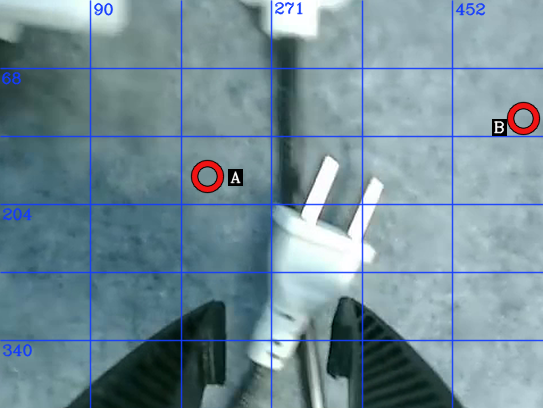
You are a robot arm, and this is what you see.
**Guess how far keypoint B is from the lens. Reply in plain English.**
13.0 centimeters from the camera.

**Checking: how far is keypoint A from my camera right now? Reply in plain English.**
Keypoint A sits about 13.2 centimeters away.

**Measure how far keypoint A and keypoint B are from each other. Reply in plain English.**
About 8.0 centimeters apart.

